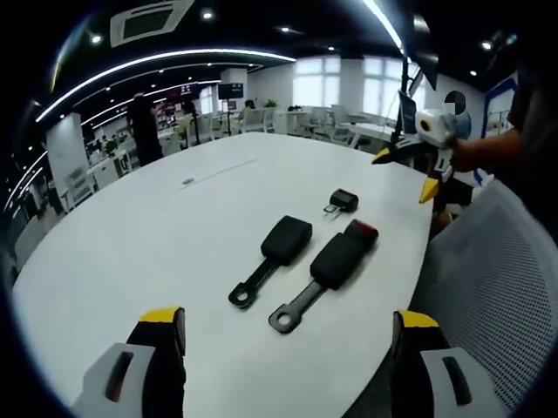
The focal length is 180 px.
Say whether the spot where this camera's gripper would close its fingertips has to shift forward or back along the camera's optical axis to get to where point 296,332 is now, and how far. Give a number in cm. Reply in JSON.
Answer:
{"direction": "forward", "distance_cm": 5.8}

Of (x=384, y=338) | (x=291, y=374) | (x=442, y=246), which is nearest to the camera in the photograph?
(x=291, y=374)

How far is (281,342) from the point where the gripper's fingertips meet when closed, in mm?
86

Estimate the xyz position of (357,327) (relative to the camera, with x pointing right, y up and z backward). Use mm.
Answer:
(82, -122, -172)

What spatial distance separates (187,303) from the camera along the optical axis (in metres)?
0.194

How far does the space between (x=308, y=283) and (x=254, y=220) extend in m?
0.156

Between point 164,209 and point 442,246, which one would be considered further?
point 164,209

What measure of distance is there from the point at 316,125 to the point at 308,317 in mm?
3617

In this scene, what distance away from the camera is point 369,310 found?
0.188 m

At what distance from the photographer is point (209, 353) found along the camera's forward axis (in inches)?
5.77

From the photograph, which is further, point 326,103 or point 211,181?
point 326,103

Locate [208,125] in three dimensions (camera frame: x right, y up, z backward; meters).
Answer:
(-1.108, 1.368, -2.240)

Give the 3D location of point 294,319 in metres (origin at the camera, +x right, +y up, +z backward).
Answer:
(0.009, -0.108, -0.181)

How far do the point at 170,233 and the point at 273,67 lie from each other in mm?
6023

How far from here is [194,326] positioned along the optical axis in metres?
0.171

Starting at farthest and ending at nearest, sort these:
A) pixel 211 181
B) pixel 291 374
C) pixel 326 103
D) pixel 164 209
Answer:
pixel 326 103, pixel 211 181, pixel 164 209, pixel 291 374

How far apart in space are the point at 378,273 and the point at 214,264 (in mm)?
235

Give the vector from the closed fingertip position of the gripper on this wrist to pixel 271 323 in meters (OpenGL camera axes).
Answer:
(-0.019, -0.054, -0.063)

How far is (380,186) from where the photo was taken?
44.3 centimetres

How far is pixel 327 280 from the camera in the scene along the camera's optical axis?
21.0cm

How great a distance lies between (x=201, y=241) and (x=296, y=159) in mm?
422

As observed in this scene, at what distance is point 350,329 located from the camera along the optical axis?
17.1 cm

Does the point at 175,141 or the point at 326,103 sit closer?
the point at 175,141

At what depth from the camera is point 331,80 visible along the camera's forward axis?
3.475m

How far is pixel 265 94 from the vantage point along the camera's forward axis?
4.754 meters

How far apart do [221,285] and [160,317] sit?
151mm

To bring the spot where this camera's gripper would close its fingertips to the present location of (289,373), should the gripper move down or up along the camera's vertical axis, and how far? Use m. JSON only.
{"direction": "down", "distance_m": 0.092}
